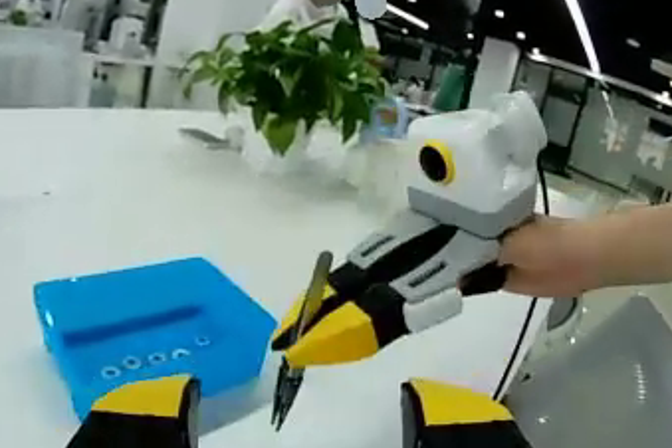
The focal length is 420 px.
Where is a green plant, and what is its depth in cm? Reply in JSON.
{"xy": [296, 78], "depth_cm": 71.2}
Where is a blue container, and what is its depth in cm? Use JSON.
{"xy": [169, 318], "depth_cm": 35.7}
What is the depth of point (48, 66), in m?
1.313
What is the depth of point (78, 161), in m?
0.673
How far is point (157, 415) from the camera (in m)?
0.081
